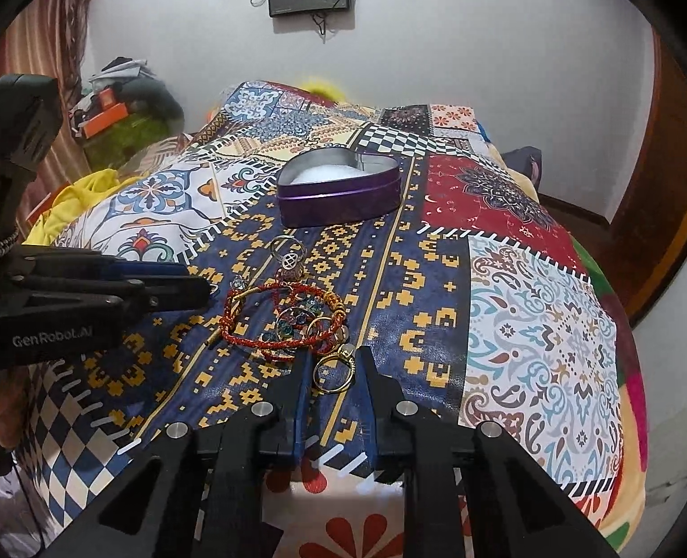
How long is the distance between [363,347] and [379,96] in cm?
145.6

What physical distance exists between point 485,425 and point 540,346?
0.247 feet

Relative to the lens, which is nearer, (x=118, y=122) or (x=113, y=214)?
(x=113, y=214)

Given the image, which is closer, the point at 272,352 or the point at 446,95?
the point at 272,352

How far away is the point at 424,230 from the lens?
7.42 inches

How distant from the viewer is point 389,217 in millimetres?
205

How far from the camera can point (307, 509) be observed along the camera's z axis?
0.227 feet

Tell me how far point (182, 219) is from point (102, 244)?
0.074 metres

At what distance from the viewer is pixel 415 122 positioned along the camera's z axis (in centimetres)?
61.6

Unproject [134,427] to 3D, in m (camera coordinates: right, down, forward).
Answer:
(-0.091, 0.065, 0.082)

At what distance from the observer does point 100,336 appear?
0.070 meters

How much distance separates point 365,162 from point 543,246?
0.169 m

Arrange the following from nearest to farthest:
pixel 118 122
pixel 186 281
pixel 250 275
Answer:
1. pixel 186 281
2. pixel 250 275
3. pixel 118 122

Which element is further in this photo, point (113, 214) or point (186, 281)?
point (113, 214)

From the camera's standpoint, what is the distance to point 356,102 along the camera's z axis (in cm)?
123.6

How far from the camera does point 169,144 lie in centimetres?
88.2

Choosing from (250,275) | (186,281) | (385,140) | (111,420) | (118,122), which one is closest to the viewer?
(111,420)

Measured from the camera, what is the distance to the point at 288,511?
68mm

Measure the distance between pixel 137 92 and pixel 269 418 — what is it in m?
1.830

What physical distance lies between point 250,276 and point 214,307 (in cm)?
3.1

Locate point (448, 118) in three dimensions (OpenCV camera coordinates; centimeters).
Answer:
(28.3, -42.3, 60.6)

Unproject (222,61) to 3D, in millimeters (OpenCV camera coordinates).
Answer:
(-651, -1232, 1077)

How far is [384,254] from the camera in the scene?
169 mm
